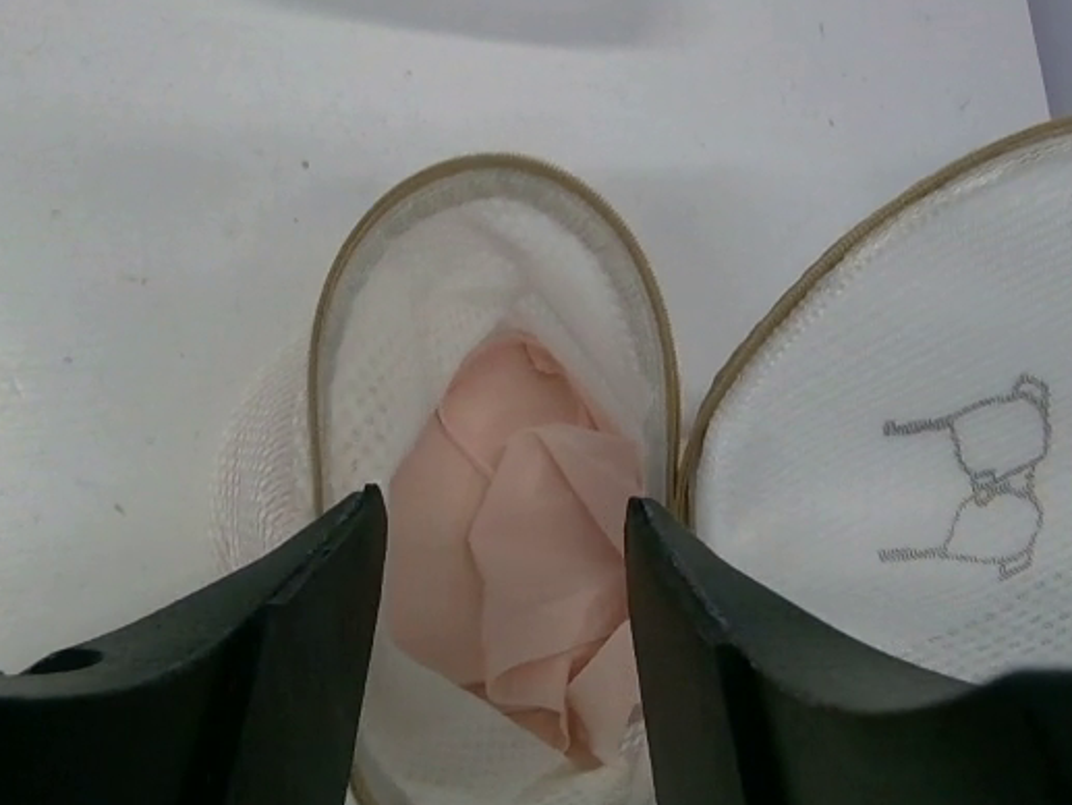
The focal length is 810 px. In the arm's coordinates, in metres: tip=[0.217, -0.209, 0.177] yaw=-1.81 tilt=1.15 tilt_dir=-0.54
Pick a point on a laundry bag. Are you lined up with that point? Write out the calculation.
Laundry bag: at (946, 445)
Going straight down, the gripper lands at: (264, 529)
Gap right in the picture: about 0.114 m
Gap up in the picture: about 0.019 m
Picture right, in the arm's axes = (cos(yaw), sin(yaw)) = (cos(-1.81), sin(-1.81)) = (-0.237, -0.972)
Picture up, in the arm's axes = (-sin(yaw), cos(yaw)) = (0.972, -0.237)
Move = gap right * picture right + gap up * picture up = 0.114 * (-0.237, -0.972) + 0.019 * (0.972, -0.237) = (-0.009, -0.115) m
Target = tip + move = (0.217, -0.209) + (-0.009, -0.115) = (0.208, -0.324) m
Distance to move = sqrt((-0.009)^2 + (-0.115)^2) = 0.115 m
Lined up (within 0.02 m)? 0.115 >= 0.02, so no
